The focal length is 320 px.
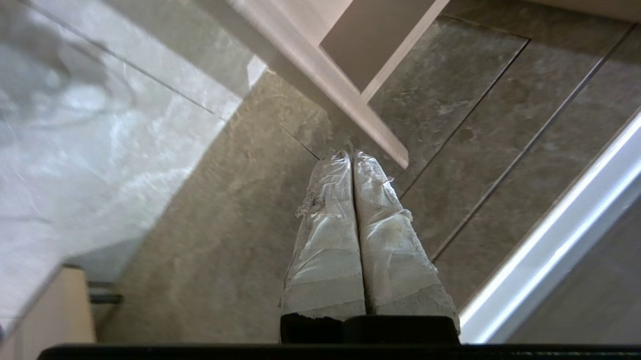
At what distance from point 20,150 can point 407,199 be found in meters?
0.608

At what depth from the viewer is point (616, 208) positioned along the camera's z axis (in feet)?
1.148

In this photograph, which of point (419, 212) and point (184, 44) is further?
point (184, 44)

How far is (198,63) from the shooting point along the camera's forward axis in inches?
22.52

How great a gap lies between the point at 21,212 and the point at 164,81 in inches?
13.74

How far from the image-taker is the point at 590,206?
0.336 metres

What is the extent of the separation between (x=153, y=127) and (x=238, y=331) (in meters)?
0.396

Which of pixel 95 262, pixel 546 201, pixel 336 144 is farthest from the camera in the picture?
pixel 95 262

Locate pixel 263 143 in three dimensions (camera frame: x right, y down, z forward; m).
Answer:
(-0.108, -0.070, 0.603)

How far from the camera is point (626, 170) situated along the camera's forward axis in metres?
0.333

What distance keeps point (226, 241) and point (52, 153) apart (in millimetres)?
326

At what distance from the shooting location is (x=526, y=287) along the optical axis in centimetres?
35.8

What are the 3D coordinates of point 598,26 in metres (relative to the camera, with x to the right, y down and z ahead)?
(0.303, -0.170, 0.350)

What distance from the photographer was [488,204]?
0.354m

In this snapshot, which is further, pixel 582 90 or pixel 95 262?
pixel 95 262

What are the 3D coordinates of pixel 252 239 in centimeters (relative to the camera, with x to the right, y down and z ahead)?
(-11.8, 10.0, 54.9)

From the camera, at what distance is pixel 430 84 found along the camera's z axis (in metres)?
0.444

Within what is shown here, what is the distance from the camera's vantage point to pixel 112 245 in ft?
2.315

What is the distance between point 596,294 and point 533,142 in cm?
18.4

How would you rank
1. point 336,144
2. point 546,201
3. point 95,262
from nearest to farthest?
point 546,201
point 336,144
point 95,262

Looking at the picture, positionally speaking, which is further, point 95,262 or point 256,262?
point 95,262

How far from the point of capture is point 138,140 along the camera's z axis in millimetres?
603

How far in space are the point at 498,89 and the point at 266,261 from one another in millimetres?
407
